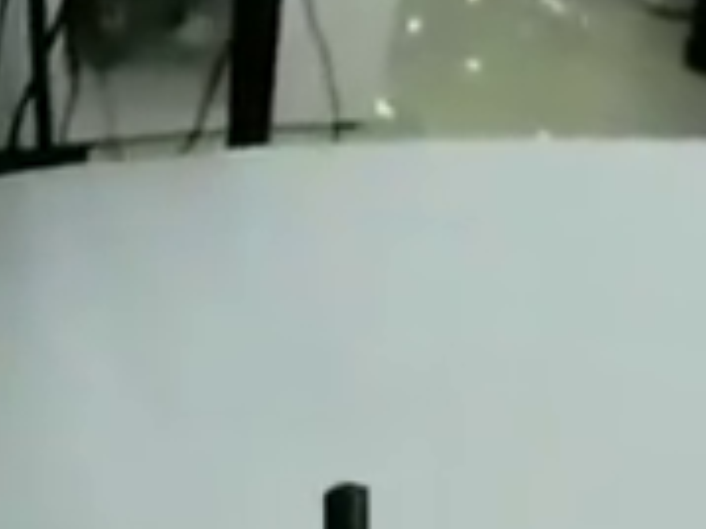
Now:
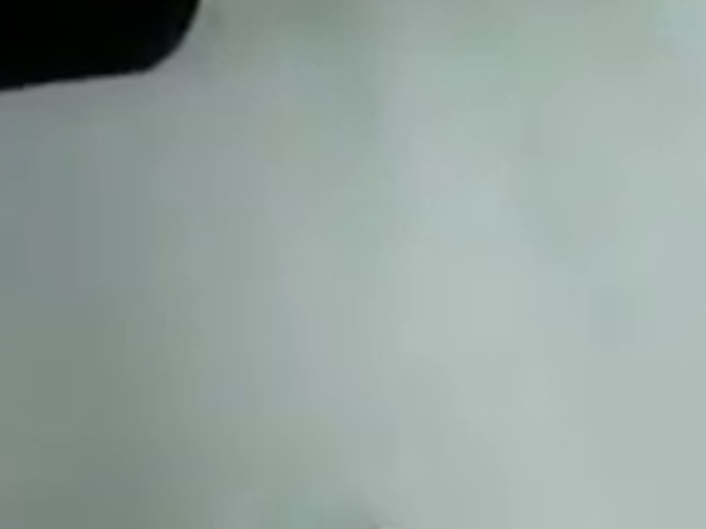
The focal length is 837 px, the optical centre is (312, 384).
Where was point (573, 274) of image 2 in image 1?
[169, 407]
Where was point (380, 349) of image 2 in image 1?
[46, 476]
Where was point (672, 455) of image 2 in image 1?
[233, 510]
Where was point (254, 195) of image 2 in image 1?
out of view
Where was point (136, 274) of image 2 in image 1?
out of view
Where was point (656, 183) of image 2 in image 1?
[234, 331]
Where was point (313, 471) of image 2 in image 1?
out of view
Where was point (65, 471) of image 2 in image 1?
out of view
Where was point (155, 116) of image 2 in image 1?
out of view
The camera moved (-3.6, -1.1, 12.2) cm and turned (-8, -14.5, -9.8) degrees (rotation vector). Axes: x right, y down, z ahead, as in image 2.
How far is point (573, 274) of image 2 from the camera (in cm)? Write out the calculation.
In image 1: (169, 407)
Lens distortion: too large to triangulate
Estimated depth ≈ 20.0 cm
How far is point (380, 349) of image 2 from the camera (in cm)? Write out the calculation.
In image 1: (46, 476)
Lens distortion: too large to triangulate
Estimated depth ≈ 18.3 cm
